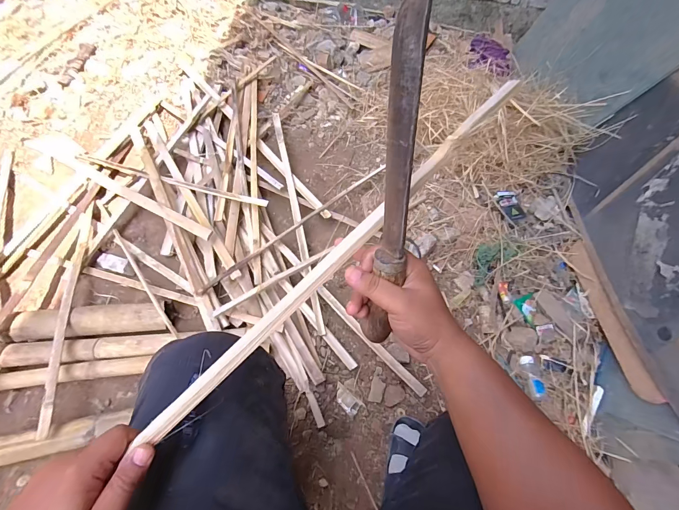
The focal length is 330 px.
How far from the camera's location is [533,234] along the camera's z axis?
99.5 centimetres

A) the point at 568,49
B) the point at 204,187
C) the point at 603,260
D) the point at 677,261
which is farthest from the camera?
the point at 568,49

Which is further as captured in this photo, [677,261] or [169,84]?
[169,84]

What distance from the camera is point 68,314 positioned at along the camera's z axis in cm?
75.8

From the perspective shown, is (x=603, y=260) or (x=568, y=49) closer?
(x=603, y=260)

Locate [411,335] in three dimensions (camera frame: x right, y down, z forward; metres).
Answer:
(0.068, 0.076, 0.312)

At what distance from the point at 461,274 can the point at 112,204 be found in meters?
1.065

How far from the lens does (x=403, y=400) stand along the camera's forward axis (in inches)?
30.43

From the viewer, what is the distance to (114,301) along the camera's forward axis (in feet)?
2.843

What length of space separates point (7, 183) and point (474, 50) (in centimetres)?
186.1

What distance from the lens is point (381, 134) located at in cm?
122.7

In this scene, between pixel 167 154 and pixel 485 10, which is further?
pixel 485 10

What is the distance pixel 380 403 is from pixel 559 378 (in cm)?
42.6

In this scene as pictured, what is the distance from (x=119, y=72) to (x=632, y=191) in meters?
1.789

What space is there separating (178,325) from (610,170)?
1.228m

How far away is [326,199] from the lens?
42.38 inches

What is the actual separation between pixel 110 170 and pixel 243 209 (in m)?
0.484

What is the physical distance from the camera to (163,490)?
32.7 cm

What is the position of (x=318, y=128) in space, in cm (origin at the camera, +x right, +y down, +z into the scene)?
(-7.8, -47.2, 124.0)

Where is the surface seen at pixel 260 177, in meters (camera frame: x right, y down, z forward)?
(-0.243, -0.238, 1.024)

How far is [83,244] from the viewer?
89.2 cm

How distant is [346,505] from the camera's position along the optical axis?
2.186ft

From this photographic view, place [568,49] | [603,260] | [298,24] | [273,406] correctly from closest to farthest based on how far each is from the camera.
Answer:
[273,406] < [603,260] < [568,49] < [298,24]
